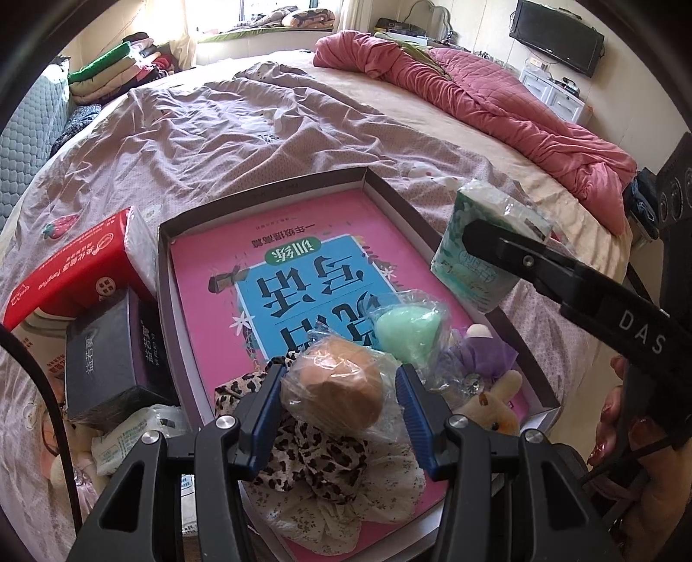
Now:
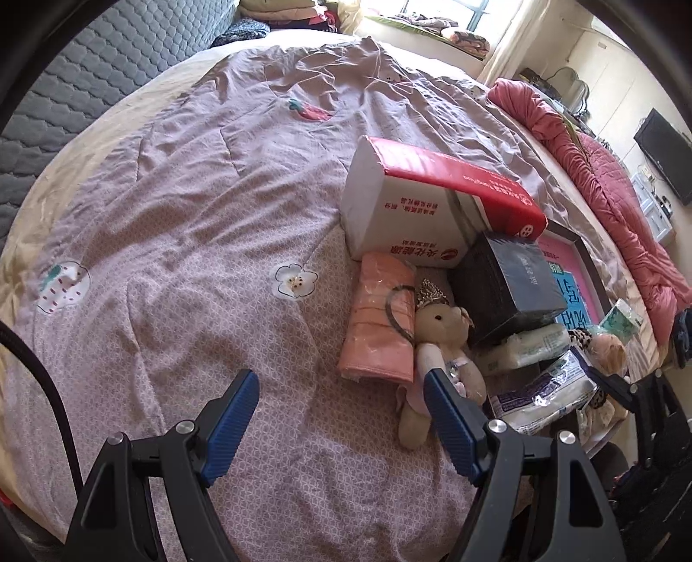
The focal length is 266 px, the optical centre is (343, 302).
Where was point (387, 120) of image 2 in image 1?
[110, 191]
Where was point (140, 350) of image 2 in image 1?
out of view
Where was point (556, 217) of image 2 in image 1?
[343, 160]
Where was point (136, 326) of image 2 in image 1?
out of view
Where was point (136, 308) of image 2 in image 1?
out of view
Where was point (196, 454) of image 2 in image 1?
on the gripper
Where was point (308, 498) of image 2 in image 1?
out of view
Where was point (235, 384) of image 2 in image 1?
on the gripper
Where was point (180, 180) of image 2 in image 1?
out of view
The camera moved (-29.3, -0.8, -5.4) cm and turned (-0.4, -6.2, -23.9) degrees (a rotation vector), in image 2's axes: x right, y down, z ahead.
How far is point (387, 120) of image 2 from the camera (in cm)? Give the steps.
Same point in image 1: (110, 191)
Lens distortion: too large to triangulate
Depth by eye ≈ 33.9 cm
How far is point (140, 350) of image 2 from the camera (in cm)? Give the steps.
Same point in image 1: out of view, so can't triangulate
Depth by eye ≈ 13.2 cm
